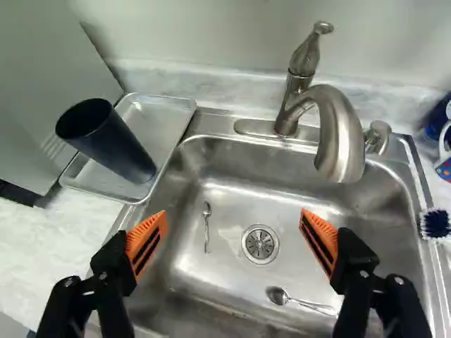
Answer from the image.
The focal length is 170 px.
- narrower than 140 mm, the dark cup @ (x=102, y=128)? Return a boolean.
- True
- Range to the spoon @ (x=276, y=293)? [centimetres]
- 44.9 cm.
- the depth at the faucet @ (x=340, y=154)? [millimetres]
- 179 mm.
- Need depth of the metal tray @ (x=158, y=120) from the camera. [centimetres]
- 48.1 cm.
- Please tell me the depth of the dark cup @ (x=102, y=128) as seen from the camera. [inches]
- 9.5 in.
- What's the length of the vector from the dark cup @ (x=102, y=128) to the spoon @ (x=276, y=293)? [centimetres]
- 53.5 cm.
